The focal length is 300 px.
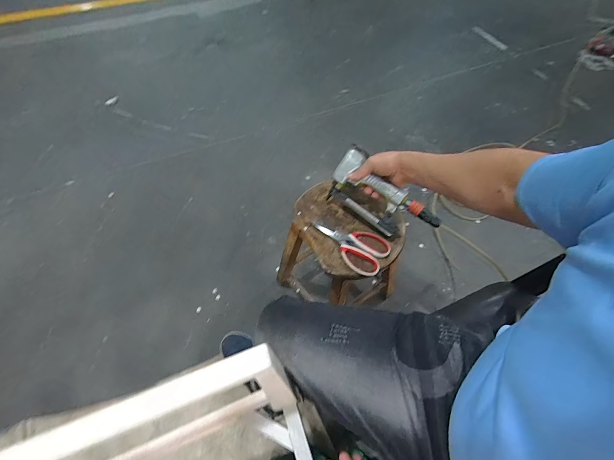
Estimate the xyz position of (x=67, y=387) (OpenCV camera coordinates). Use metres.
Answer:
(-0.731, 0.480, 0.909)

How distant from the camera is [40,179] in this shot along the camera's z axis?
136.8cm

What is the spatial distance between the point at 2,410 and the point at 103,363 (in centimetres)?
29.0

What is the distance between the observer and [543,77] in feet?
5.216

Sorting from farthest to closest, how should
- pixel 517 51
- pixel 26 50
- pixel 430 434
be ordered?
pixel 26 50 > pixel 517 51 > pixel 430 434

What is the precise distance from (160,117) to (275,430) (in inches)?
57.45

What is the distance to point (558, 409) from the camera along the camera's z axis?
21.7cm

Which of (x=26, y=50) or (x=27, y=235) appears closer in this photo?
(x=27, y=235)

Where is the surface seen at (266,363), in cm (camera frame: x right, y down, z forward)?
(-5.1, 16.9, 37.8)

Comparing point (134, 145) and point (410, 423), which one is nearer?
point (410, 423)

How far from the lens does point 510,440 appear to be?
10.35 inches

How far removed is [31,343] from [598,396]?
1314 millimetres

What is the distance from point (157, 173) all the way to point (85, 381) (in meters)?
0.893

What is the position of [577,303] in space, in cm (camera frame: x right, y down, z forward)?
(19.8, 5.4, 21.8)

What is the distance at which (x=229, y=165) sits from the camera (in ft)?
4.754

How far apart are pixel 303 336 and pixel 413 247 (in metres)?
0.774

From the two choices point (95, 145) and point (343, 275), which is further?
point (95, 145)

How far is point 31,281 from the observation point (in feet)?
3.566

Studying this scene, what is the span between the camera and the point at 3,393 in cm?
89.2

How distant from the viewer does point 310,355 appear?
1.538ft

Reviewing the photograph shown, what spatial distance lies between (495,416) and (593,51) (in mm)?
2231

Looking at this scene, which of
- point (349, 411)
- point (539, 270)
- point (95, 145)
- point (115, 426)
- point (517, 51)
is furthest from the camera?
point (517, 51)

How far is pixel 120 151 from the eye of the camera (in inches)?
57.65
